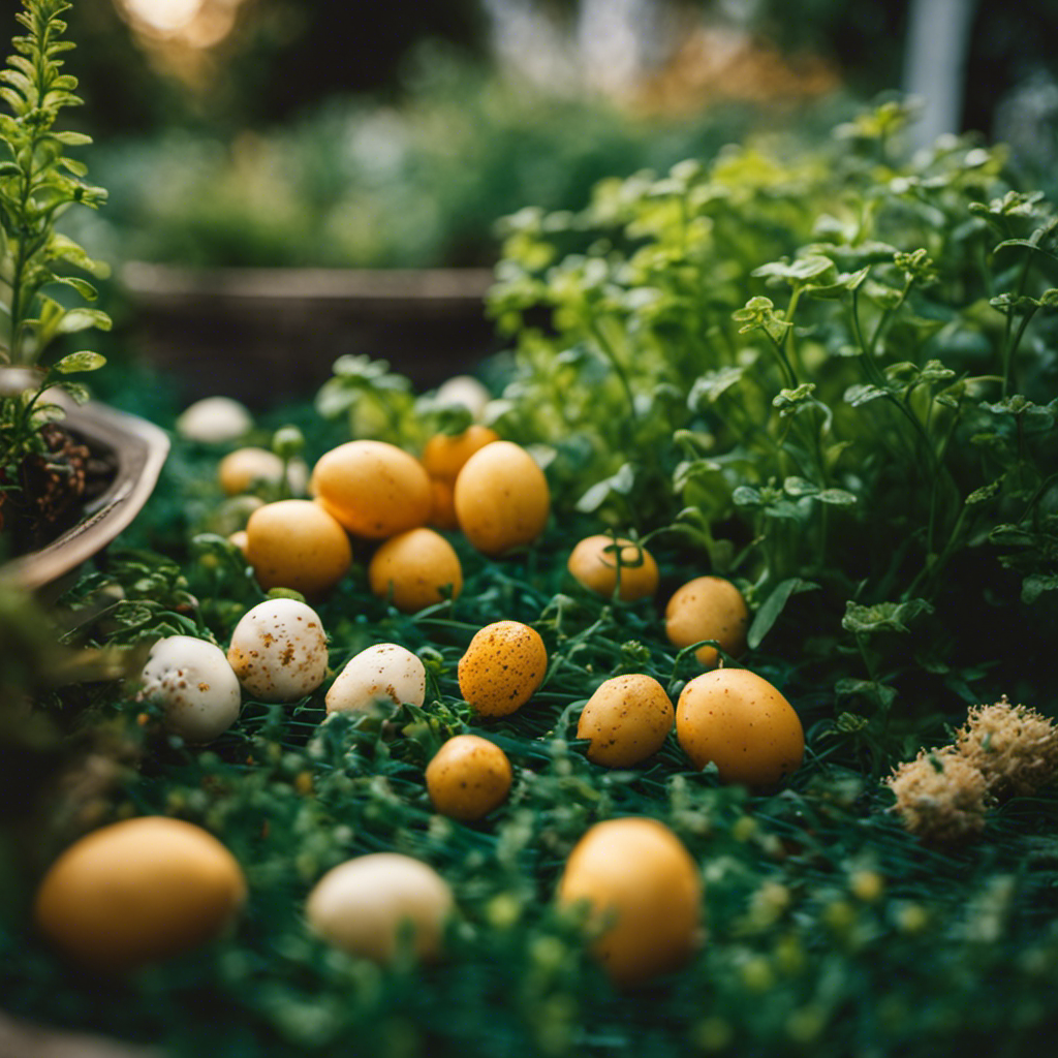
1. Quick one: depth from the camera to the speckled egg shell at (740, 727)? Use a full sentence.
In this image, the depth of the speckled egg shell at (740, 727) is roughly 16.9 inches.
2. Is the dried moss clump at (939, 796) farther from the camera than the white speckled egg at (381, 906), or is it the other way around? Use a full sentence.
Ranking the dried moss clump at (939, 796) and the white speckled egg at (381, 906) by depth, the farther comes out as the dried moss clump.
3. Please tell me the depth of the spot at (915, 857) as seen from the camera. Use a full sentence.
The range from the camera to the spot at (915, 857) is 16.3 inches.
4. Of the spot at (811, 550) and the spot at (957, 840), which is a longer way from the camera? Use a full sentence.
Between the spot at (811, 550) and the spot at (957, 840), the greater distance from the camera belongs to the spot at (811, 550).
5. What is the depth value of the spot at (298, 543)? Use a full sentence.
Looking through the camera, the spot at (298, 543) is about 20.4 inches away.
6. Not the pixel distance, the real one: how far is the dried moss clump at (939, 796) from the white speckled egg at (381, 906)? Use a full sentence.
distance from the dried moss clump at (939, 796) to the white speckled egg at (381, 906) is roughly 7.5 inches
